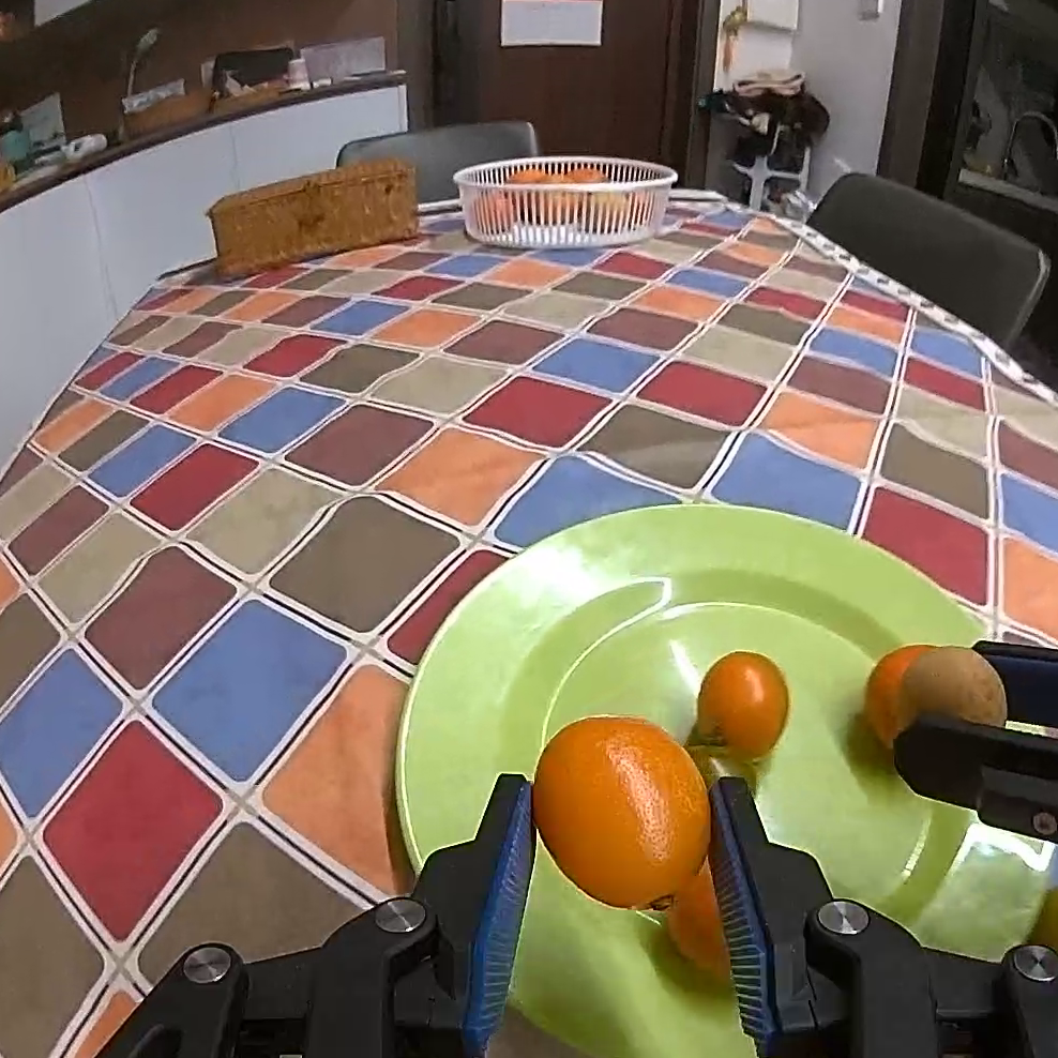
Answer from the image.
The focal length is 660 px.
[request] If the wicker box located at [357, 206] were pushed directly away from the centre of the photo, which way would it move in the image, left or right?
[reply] left
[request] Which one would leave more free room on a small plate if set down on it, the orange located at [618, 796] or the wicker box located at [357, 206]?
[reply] the orange
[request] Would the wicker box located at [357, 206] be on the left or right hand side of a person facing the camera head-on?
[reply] right
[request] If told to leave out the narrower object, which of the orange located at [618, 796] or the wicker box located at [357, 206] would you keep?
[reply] the wicker box
